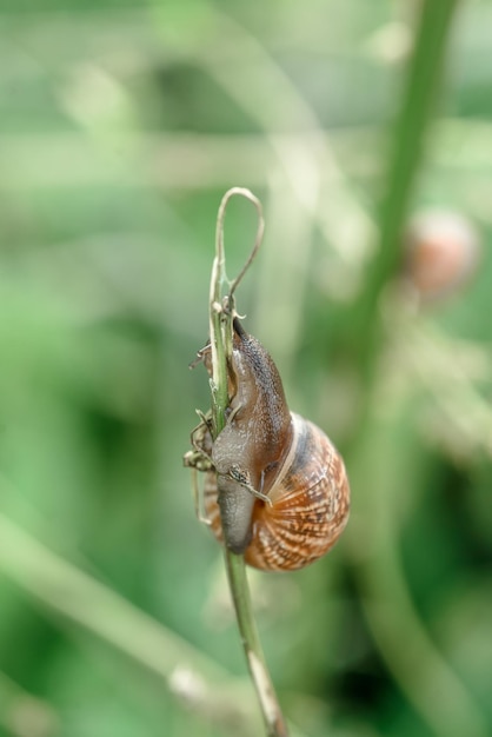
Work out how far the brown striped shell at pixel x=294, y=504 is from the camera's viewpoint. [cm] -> Close to 20.4 cm.
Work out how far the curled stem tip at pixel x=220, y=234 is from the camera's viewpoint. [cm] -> Close to 16.3 cm.
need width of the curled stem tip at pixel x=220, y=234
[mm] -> My estimate is 5 mm.
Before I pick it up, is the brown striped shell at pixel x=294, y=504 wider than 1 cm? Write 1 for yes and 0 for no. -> 1
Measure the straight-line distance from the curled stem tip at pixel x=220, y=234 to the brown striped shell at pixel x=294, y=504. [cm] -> Roughly 5.5 cm.
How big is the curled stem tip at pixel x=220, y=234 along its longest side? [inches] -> Maybe 0.5 in.
